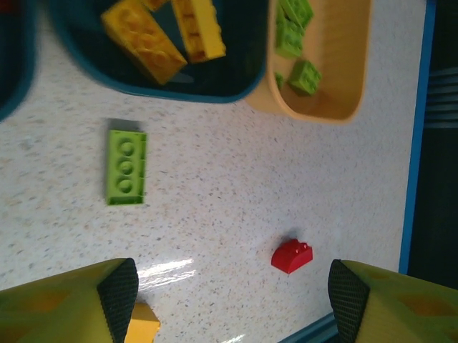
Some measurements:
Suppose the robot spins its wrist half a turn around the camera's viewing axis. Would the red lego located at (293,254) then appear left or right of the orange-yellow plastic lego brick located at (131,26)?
left
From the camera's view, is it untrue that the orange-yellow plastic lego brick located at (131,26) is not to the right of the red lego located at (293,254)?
no
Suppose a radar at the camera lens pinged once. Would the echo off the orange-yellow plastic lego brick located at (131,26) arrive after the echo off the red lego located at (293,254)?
no
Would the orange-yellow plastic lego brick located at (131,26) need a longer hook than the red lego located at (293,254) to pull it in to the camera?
no
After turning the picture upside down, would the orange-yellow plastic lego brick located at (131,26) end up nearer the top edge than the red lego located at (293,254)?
no
